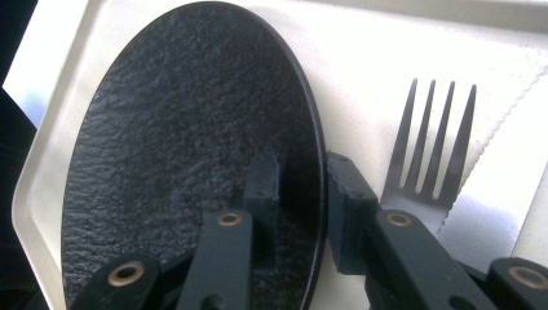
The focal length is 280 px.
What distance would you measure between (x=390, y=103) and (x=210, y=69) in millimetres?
98

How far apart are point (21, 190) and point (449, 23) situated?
0.37 m

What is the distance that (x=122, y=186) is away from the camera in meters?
0.18

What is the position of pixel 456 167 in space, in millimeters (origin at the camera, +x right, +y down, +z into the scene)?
(66, 4, 100)

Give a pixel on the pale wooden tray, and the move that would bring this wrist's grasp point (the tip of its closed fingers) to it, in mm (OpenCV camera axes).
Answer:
(362, 39), offset (32, -59, 15)

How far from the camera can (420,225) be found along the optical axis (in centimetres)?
6.5

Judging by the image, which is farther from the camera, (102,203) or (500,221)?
(102,203)

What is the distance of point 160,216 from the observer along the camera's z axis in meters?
0.16

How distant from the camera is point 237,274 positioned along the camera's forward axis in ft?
0.17

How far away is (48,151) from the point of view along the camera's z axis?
0.28 meters

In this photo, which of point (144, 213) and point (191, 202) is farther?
point (144, 213)

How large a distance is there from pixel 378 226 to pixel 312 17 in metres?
0.12

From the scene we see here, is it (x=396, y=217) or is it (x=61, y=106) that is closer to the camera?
(x=396, y=217)

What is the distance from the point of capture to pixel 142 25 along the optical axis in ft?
0.73

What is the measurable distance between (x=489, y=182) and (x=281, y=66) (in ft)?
0.28

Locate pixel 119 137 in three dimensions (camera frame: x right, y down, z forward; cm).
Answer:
(-10.5, -1.2, 19.2)

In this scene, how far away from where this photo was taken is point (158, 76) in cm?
18.2

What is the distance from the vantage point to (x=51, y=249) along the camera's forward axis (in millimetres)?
247
